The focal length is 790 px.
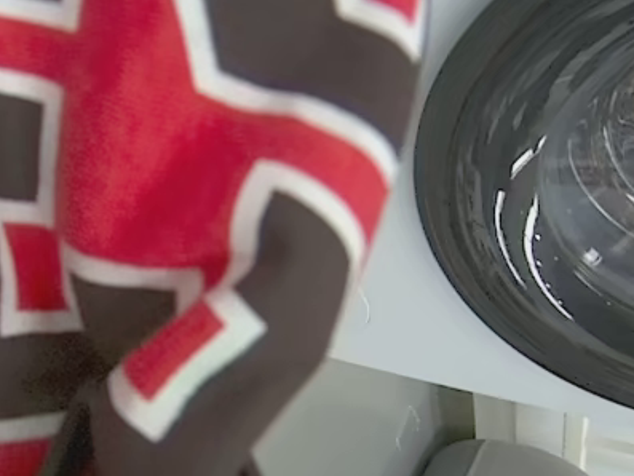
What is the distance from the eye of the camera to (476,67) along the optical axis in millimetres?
698

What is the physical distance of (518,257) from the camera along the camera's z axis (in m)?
0.76

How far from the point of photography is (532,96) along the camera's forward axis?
0.70m

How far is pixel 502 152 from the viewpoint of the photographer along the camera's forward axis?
0.72 meters

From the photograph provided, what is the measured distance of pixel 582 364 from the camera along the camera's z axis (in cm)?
77.0

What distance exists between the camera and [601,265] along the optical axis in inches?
30.48
